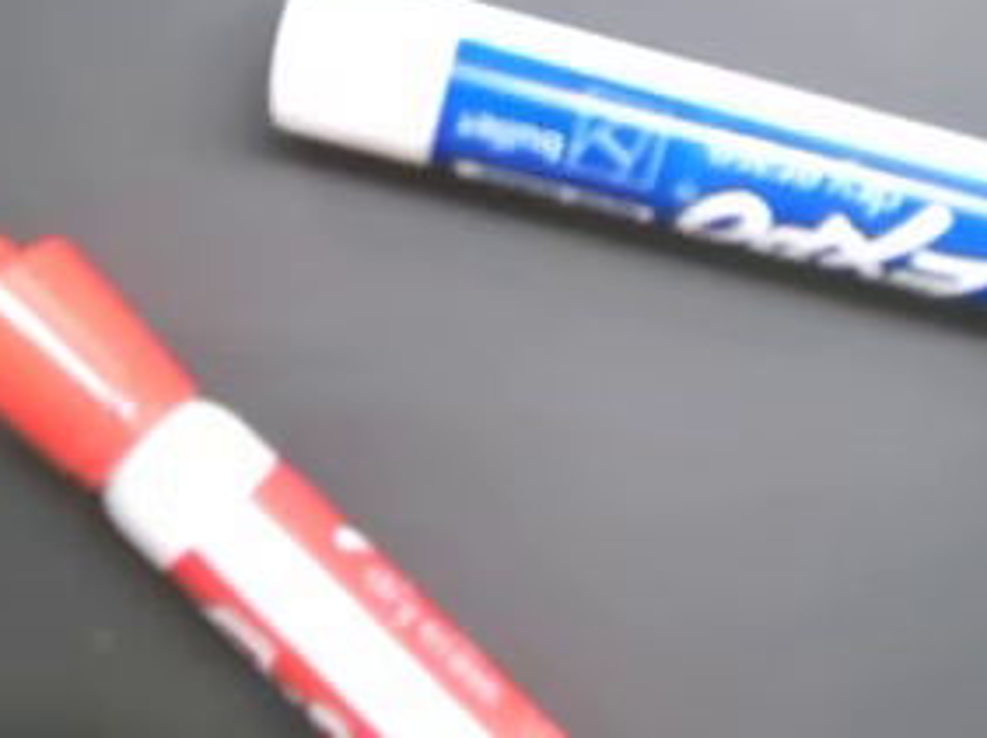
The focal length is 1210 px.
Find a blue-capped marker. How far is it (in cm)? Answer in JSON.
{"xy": [393, 68], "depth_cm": 12.5}
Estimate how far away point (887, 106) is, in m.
0.140
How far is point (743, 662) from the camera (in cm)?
14.6
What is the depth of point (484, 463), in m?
0.145
